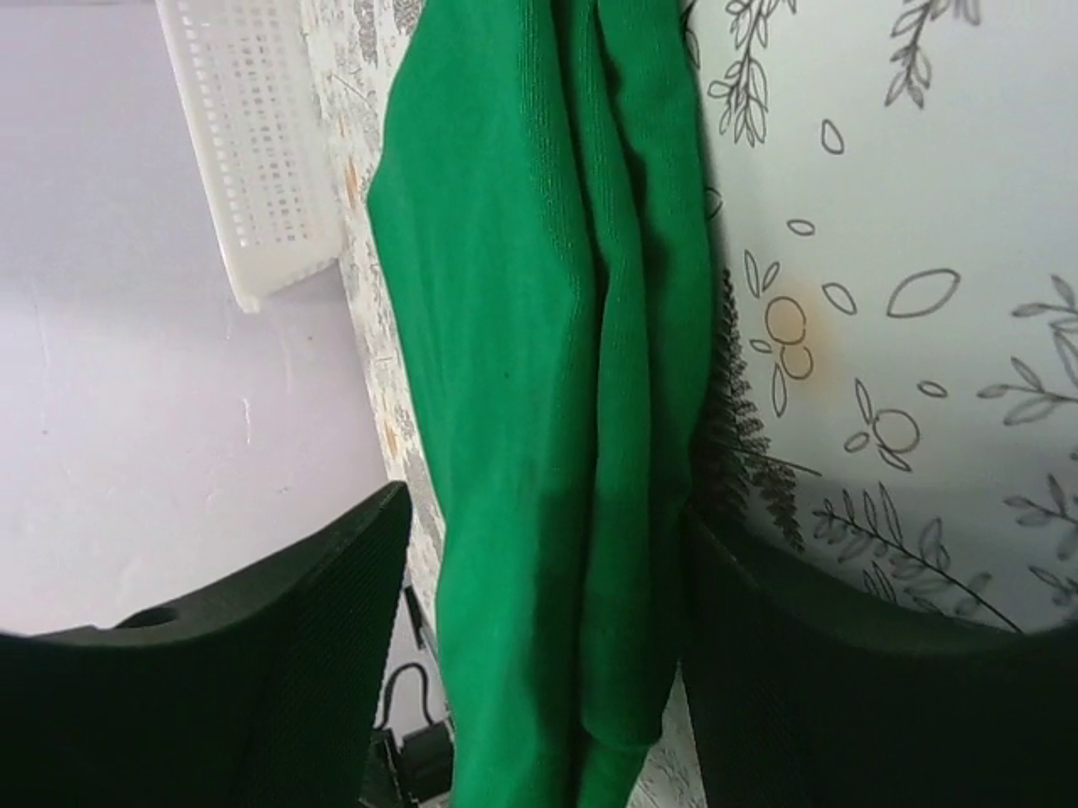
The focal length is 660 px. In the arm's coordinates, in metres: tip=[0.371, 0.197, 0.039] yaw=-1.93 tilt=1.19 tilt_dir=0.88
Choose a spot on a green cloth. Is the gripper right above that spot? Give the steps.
Green cloth: at (536, 201)
Where the gripper would land: (647, 465)
Error right in the image: about 0.002 m
Error up in the image: about 0.066 m
Image right, in the arm's axes = (cos(yaw), sin(yaw)) = (cos(-1.93), sin(-1.93)) = (-0.352, -0.936)
Image up, in the arm's axes = (-sin(yaw), cos(yaw)) = (0.936, -0.352)
Move = error right * image right + error up * image up = 0.002 * (-0.352, -0.936) + 0.066 * (0.936, -0.352) = (0.061, -0.025) m
Goal = tip + move = (0.371, 0.197) + (0.061, -0.025) = (0.432, 0.172) m
Distance to move = sqrt(0.061^2 + (-0.025)^2) = 0.066 m
Lined up (within 0.02 m)? 0.066 >= 0.02, so no
